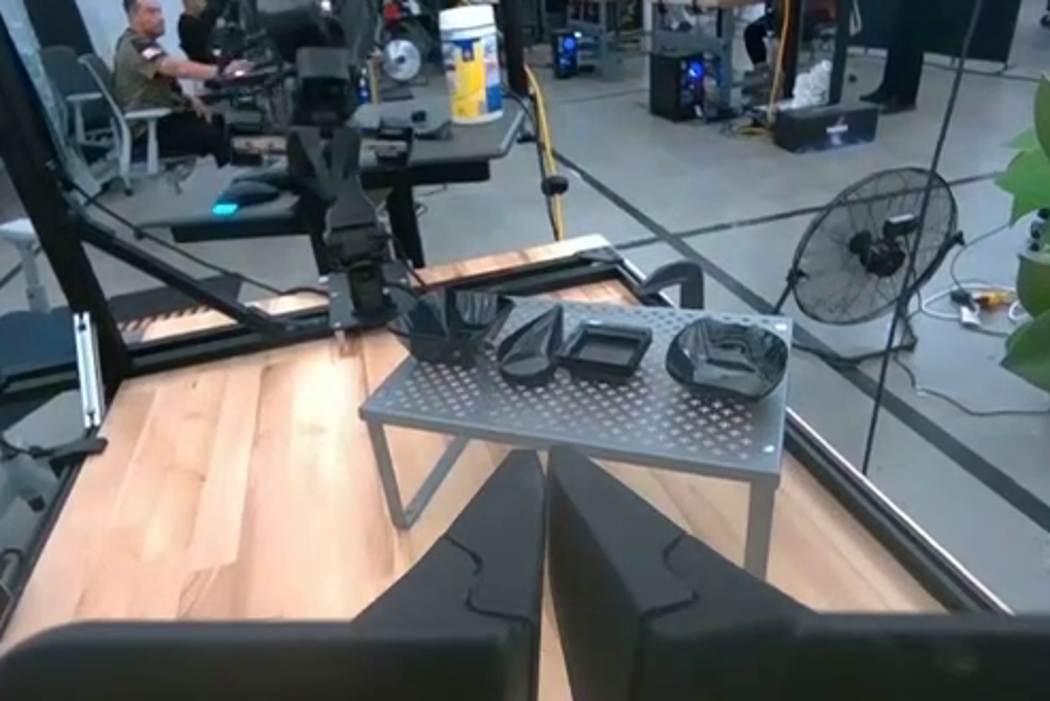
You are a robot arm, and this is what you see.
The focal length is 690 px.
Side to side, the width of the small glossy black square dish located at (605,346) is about 0.07 meters.
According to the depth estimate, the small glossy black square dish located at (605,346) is 0.56 meters from the camera.
